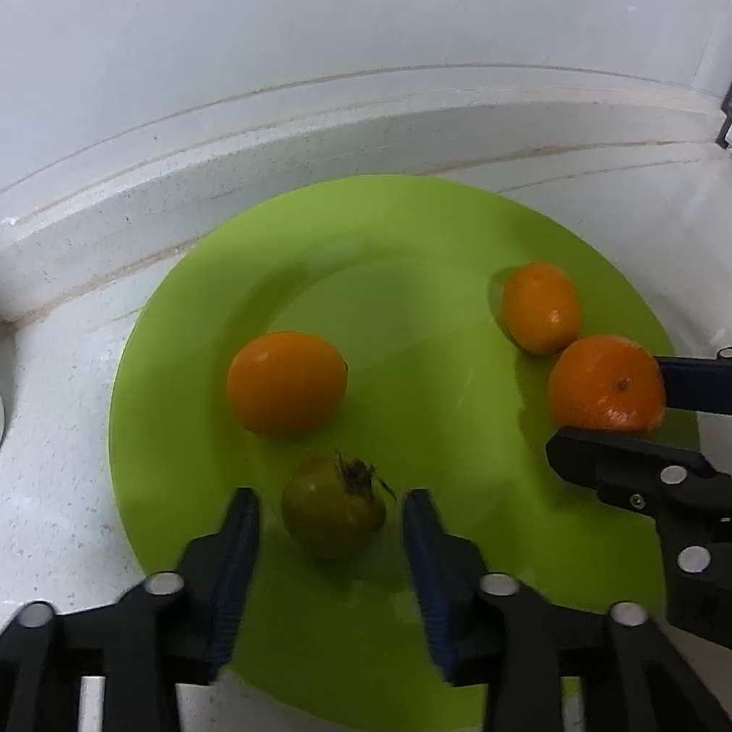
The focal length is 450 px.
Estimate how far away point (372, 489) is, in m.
0.12
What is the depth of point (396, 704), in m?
0.10
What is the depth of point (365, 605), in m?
0.12
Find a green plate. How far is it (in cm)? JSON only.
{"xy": [394, 269], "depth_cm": 18.6}
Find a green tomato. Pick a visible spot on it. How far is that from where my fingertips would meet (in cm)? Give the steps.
Where the fingertips would meet: at (330, 504), depth: about 13.1 cm
Green tomato: at (334, 512), depth: about 11.1 cm
Ahead = object depth - fingertip depth = 11.1 - 13.1 = -2.0 cm
Right of the fingertips: about 0.1 cm
Down from the fingertips: about -0.3 cm
Distance = sqrt(ahead^2 + right^2 + down^2) = sqrt((-2.0)^2 + 0.1^2 + (-0.3)^2) = 2.0 cm
